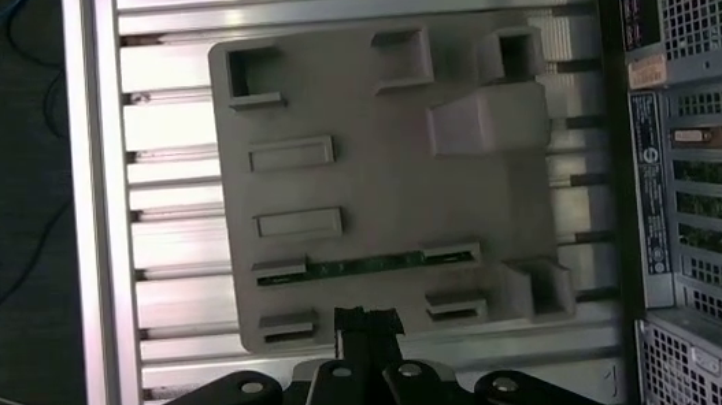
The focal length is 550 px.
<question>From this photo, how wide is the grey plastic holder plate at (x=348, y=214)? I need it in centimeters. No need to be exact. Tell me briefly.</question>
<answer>The real-world width of the grey plastic holder plate at (x=348, y=214) is close to 21cm.</answer>
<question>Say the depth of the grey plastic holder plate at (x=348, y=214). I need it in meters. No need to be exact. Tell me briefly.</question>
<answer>Along the camera's viewing axis, the grey plastic holder plate at (x=348, y=214) is 0.36m out.</answer>
